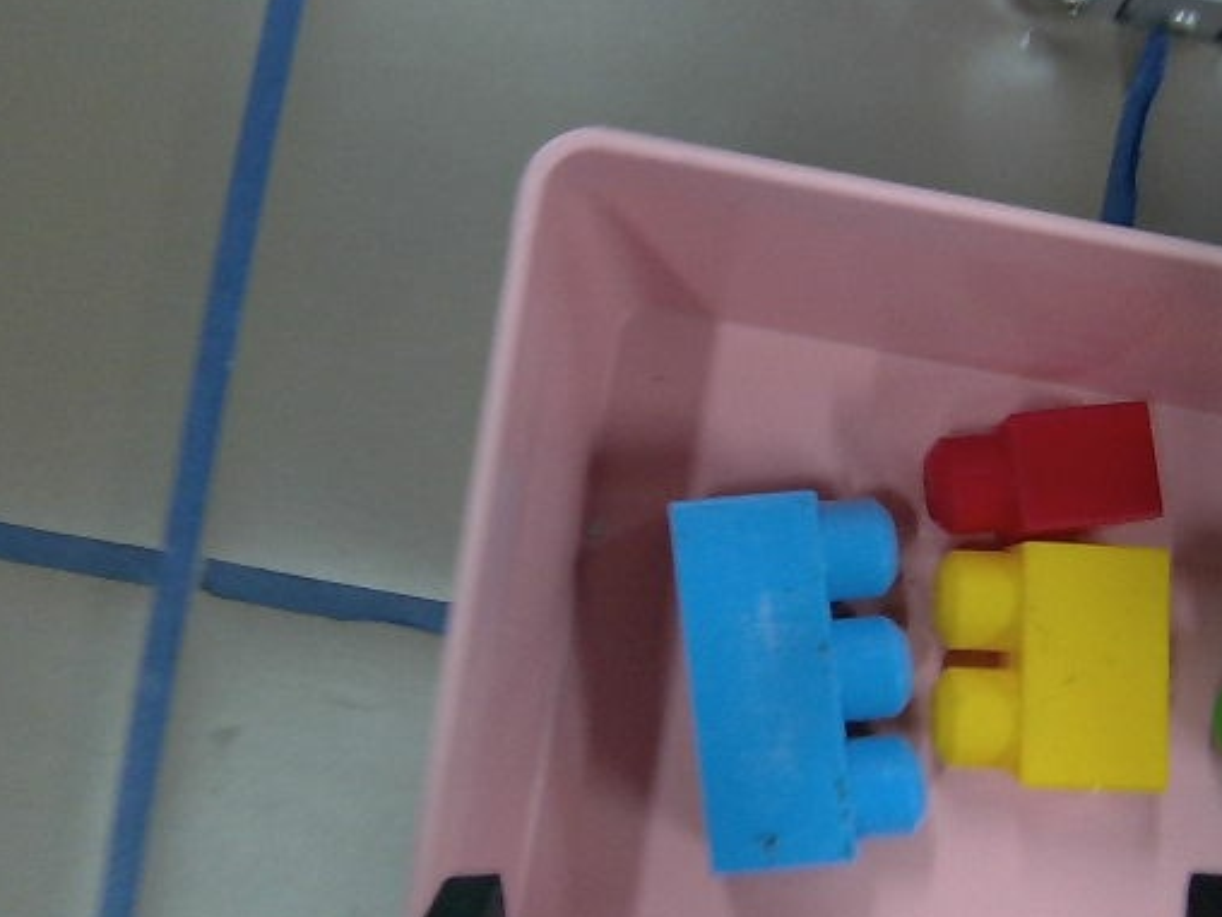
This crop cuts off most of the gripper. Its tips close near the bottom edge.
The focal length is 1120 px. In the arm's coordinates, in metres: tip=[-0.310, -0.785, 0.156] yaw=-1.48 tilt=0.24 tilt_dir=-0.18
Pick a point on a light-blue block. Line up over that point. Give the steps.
Light-blue block: pixel (785, 672)
Where the gripper would land: (790, 776)
Offset right in the image ≈ -0.001 m
Offset up in the image ≈ 0.026 m
Image right, in the arm's axes = (cos(yaw), sin(yaw)) = (cos(-1.48), sin(-1.48)) = (0.091, -0.996)
Image up, in the arm's axes = (-sin(yaw), cos(yaw)) = (0.996, 0.091)
Move = offset right × image right + offset up × image up = -0.001 × (0.091, -0.996) + 0.026 × (0.996, 0.091) = (0.026, 0.003) m
Goal = tip + move = (-0.310, -0.785) + (0.026, 0.003) = (-0.284, -0.782) m
Length of the move = √(0.026² + 0.003²) = 0.026 m
Already lined up (within 0.02 m)? 0.026 ≥ 0.02, so no
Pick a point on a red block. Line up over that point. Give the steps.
Red block: pixel (1074, 468)
Where the gripper would land: (790, 776)
Offset right in the image ≈ 0.077 m
Offset up in the image ≈ 0.077 m
Image right, in the arm's axes = (cos(yaw), sin(yaw)) = (cos(-1.48), sin(-1.48)) = (0.091, -0.996)
Image up, in the arm's axes = (-sin(yaw), cos(yaw)) = (0.996, 0.091)
Move = offset right × image right + offset up × image up = 0.077 × (0.091, -0.996) + 0.077 × (0.996, 0.091) = (0.084, -0.070) m
Goal = tip + move = (-0.310, -0.785) + (0.084, -0.070) = (-0.226, -0.855) m
Length of the move = √(0.084² + (-0.070)²) = 0.109 m
Already lined up (within 0.02 m)? 0.109 ≥ 0.02, so no
